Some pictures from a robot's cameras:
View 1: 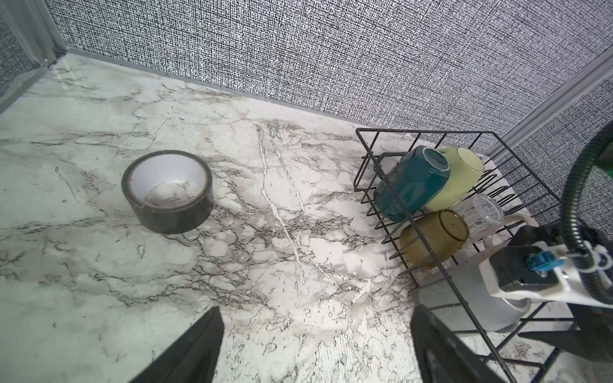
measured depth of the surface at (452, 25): 19 inches
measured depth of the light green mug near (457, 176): 15 inches
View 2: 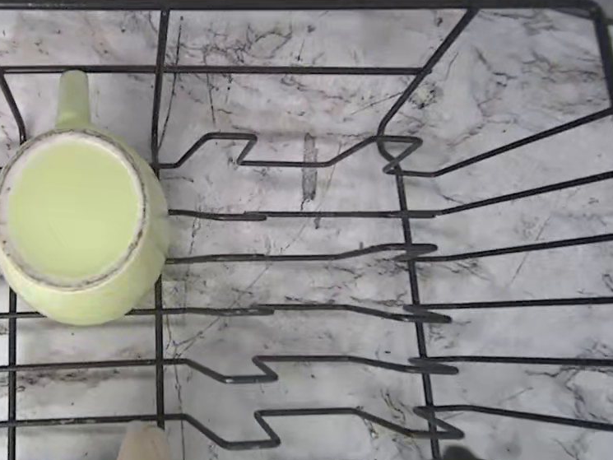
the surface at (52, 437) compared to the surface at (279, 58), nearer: the surface at (52, 437)
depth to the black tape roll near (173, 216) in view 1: 10 inches
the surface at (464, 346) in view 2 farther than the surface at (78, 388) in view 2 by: 3 inches
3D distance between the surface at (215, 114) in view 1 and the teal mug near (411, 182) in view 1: 15 inches
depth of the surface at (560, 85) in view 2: 17 inches
